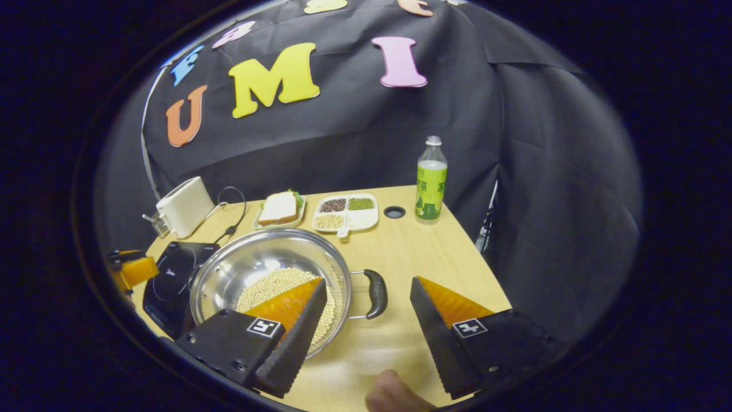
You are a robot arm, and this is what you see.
Of the spot at pixel x=405, y=191 and the spot at pixel x=379, y=166, the lower depth value goes to the spot at pixel x=405, y=191.
Of the spot at pixel x=432, y=179 and the spot at pixel x=413, y=176, the camera is closer to the spot at pixel x=432, y=179.
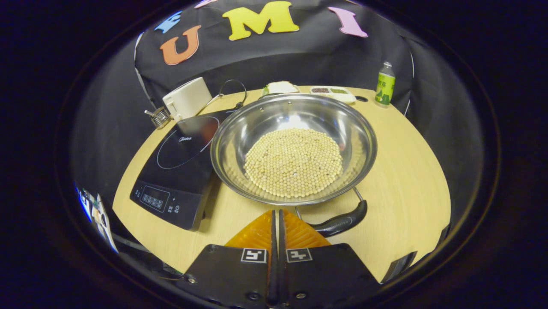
Of the spot at pixel x=332, y=89 and the spot at pixel x=236, y=138, the lower depth value goes to the spot at pixel x=236, y=138.
Of the spot at pixel x=261, y=68 and the spot at pixel x=267, y=103, the camera is closer to the spot at pixel x=267, y=103.
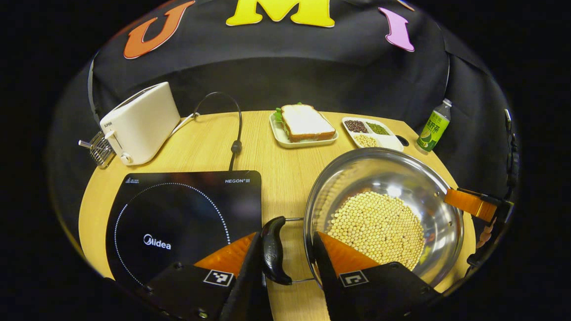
Of the spot at pixel x=366, y=201 and the spot at pixel x=330, y=98, the lower depth value goes to the spot at pixel x=366, y=201.
Of the spot at pixel x=210, y=118 and the spot at pixel x=367, y=173, the camera is closer to the spot at pixel x=367, y=173.
